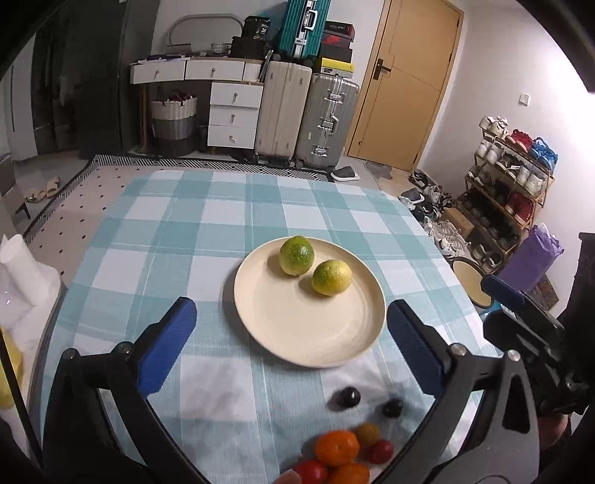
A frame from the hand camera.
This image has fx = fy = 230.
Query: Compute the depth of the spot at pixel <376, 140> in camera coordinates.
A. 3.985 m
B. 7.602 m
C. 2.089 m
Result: C
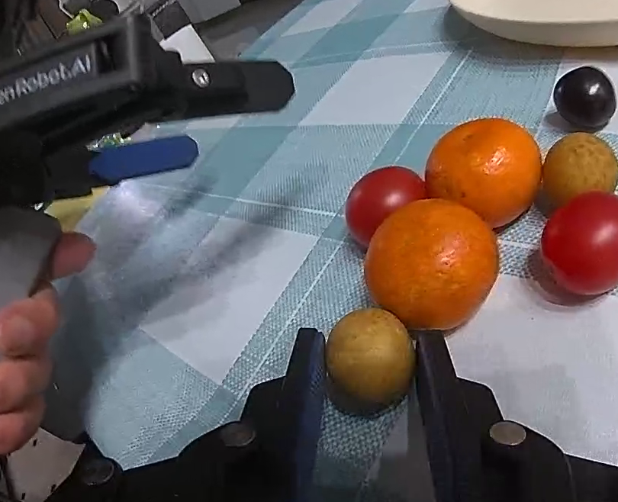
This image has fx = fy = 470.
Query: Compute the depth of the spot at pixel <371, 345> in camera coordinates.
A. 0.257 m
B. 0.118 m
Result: B
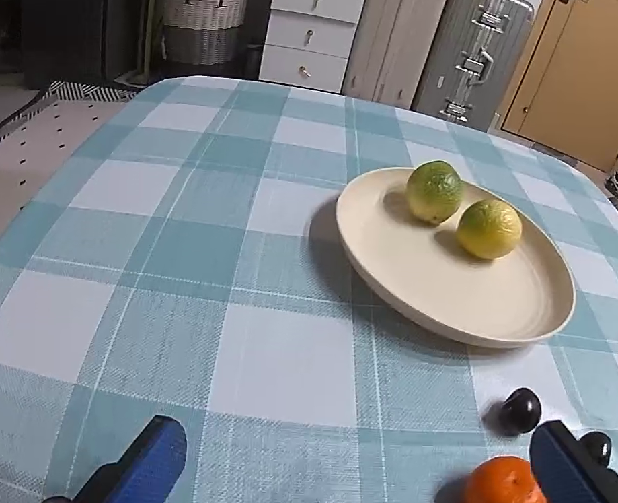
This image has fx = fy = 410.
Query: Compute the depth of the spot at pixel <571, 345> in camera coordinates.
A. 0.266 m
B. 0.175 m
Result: A
